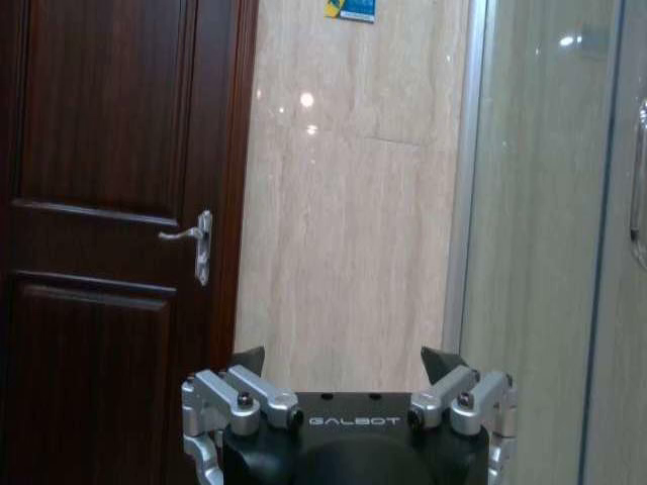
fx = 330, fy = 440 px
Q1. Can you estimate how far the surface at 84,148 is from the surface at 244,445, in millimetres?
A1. approx. 1027 millimetres

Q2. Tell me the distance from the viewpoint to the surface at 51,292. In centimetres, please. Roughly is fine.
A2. approx. 89 centimetres

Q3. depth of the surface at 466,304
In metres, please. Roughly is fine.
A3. approx. 0.80 metres

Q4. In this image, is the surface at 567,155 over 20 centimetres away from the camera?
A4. yep

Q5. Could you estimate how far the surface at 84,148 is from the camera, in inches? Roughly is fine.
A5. approx. 35 inches

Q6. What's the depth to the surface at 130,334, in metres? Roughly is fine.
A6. approx. 0.90 metres

